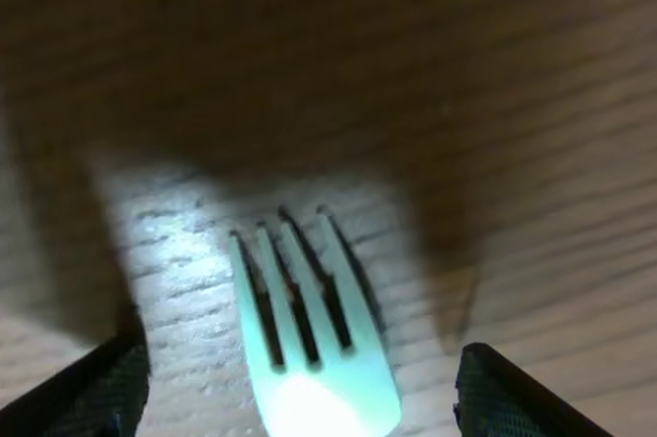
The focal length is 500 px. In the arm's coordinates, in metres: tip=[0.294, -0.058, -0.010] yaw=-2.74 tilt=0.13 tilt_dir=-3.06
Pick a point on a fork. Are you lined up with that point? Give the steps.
Fork: pixel (325, 399)
Where the gripper would land: (297, 379)
Gap right in the picture ≈ 0.005 m
Gap up in the picture ≈ -0.001 m
Picture right, in the arm's axes = (cos(yaw), sin(yaw)) = (cos(-2.74), sin(-2.74)) = (-0.920, -0.391)
Picture up, in the arm's axes = (-sin(yaw), cos(yaw)) = (0.391, -0.920)
Move = gap right * picture right + gap up * picture up = 0.005 * (-0.920, -0.391) + (-0.001) * (0.391, -0.920) = (-0.005, -0.001) m
New position = tip + move = (0.294, -0.058) + (-0.005, -0.001) = (0.289, -0.059) m
Length of the move = sqrt((-0.005)^2 + (-0.001)^2) = 0.005 m
Lined up (within 0.02 m)? 0.005 < 0.02, so yes
